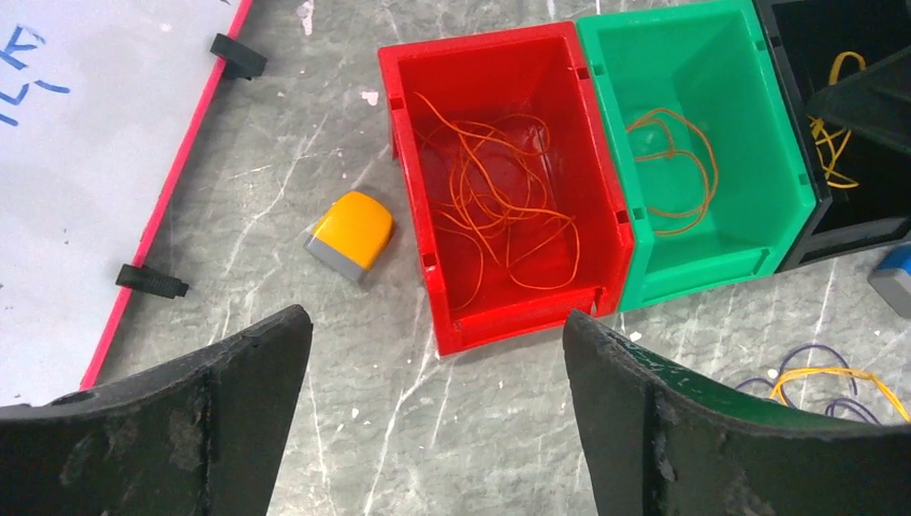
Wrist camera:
[request] Which side of the small blue block at x=890, y=278 do I put my fingers on to slide it closer to the gripper, right or left, in the camera view?
[reply] right
[request] If the next step is backing off from the small blue block at x=890, y=278, which way, right or left in the camera image, should the gripper head?
[reply] left
